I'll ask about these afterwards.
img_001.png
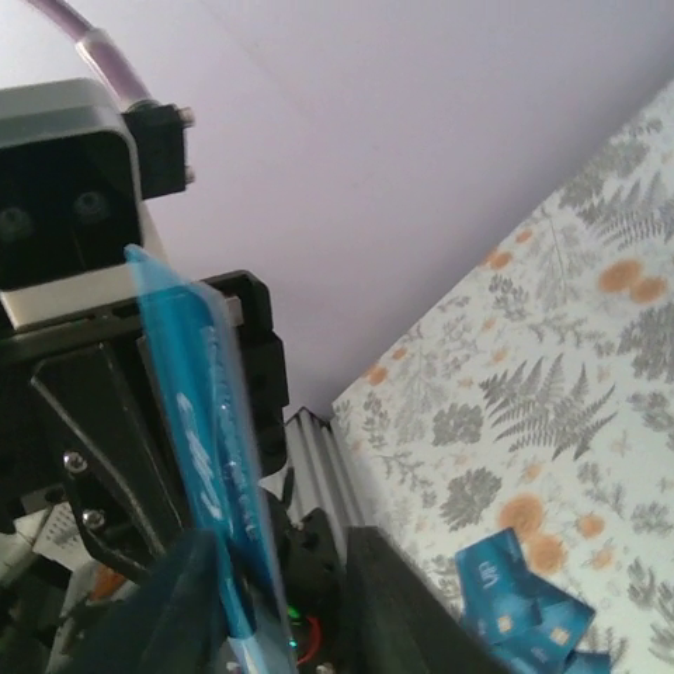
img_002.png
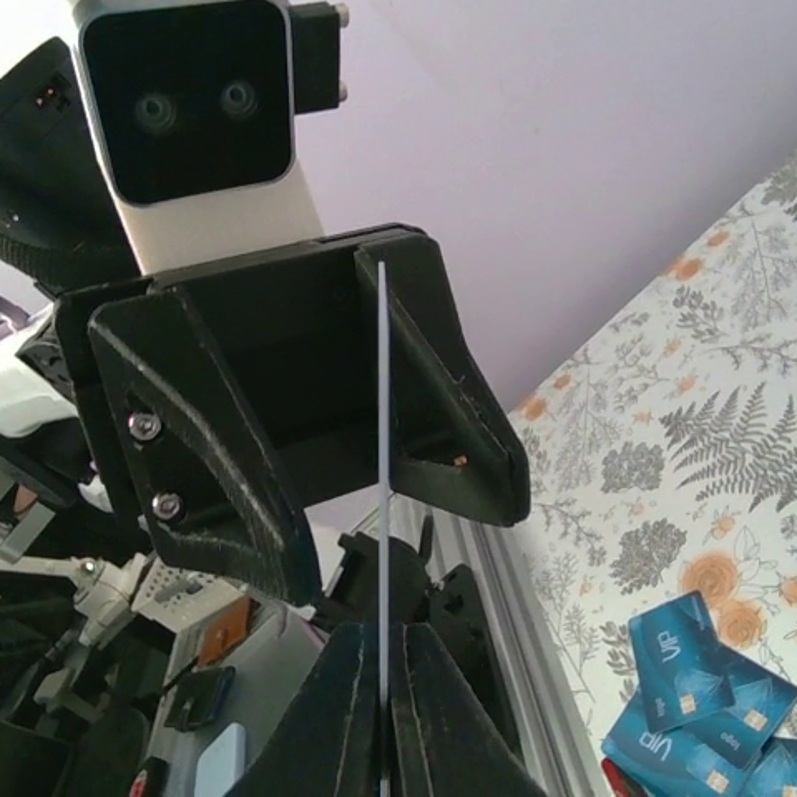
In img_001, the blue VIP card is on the right.
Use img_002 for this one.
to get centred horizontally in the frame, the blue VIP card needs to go left.
